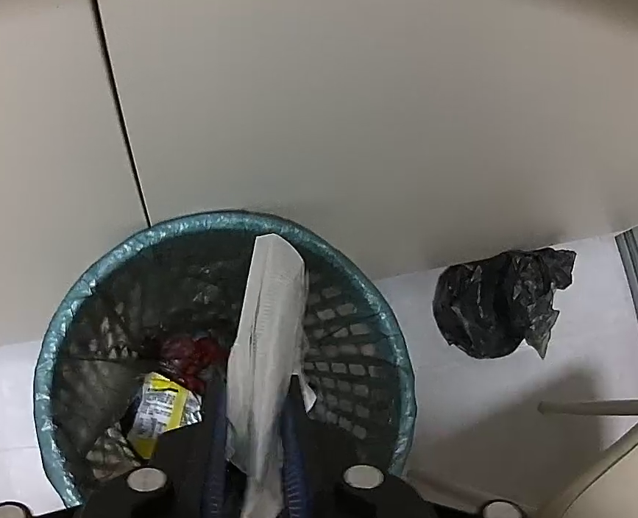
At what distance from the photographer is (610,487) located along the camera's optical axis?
0.410 meters

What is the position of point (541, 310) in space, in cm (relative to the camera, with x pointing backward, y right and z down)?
(-81.1, 44.3, 9.2)

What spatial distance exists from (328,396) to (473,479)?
2.046ft

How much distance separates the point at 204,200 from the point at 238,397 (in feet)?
0.737

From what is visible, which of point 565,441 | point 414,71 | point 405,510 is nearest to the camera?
point 405,510

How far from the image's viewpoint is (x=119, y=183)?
0.831ft

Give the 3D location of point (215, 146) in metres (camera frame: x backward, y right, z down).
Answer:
(-0.247, -0.058, -0.065)

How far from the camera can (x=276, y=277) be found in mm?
123

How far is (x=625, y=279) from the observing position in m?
1.137

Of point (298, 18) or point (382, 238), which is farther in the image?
point (382, 238)

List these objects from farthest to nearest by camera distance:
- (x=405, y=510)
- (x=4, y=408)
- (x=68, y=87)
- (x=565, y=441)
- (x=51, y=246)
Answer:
(x=565, y=441), (x=4, y=408), (x=51, y=246), (x=68, y=87), (x=405, y=510)

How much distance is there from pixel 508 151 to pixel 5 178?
14.56 inches

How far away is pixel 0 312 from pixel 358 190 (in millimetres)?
423

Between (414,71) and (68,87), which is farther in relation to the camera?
(414,71)

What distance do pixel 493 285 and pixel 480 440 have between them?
33.2 cm

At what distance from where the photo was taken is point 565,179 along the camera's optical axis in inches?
18.63

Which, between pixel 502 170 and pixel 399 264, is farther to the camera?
pixel 399 264

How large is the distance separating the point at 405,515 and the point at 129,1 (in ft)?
0.554

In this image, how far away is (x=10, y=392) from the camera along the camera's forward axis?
0.663 m

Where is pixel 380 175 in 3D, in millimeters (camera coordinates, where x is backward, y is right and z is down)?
(-349, 49, -65)

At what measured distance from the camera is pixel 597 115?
0.312m

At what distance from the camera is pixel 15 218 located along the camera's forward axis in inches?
9.77

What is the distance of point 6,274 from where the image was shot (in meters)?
0.330
